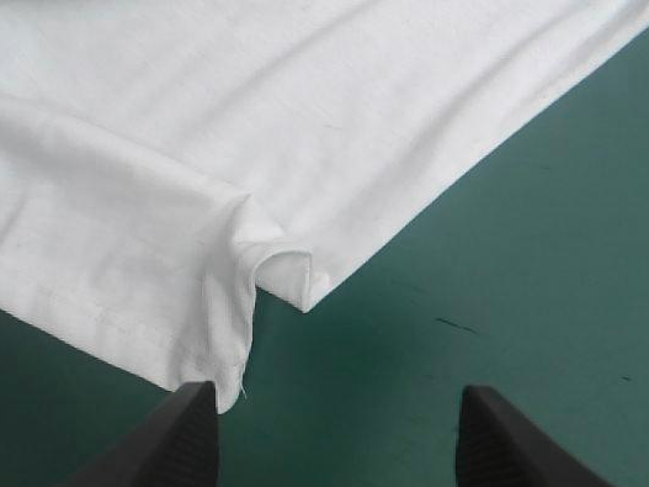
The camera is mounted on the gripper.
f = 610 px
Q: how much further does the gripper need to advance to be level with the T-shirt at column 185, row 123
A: 171 mm
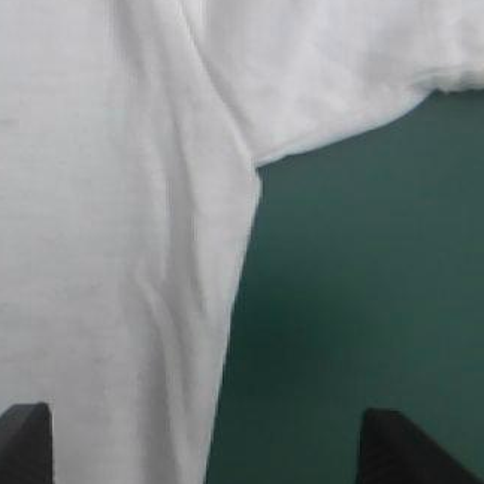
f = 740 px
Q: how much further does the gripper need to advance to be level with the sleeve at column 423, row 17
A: 81 mm
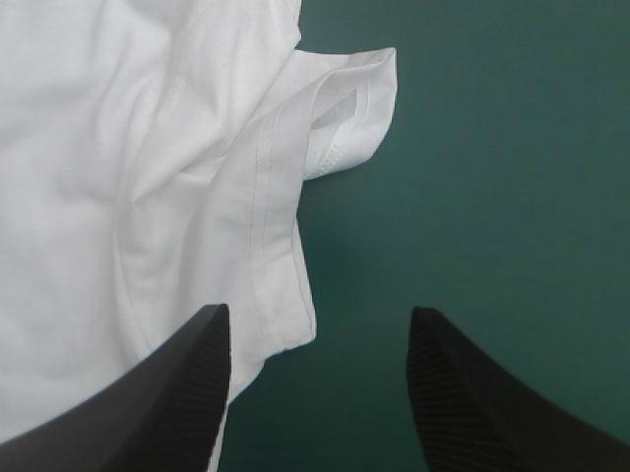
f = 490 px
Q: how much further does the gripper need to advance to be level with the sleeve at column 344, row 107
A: 143 mm
